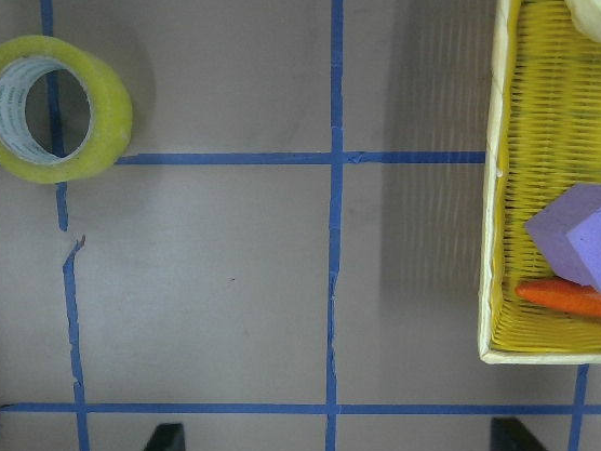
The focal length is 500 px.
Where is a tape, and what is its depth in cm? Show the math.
Pixel: (19, 61)
Edges: (51, 37), (51, 182)
Span in the image = 182 - 37 = 145 px
Real span ≈ 10.9 cm
Distance from the camera = focal length * real span / span in the image = 500 * 10.9 / 145 = 37.6 cm
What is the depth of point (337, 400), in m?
0.481
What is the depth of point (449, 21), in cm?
41.2
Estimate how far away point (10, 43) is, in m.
0.379
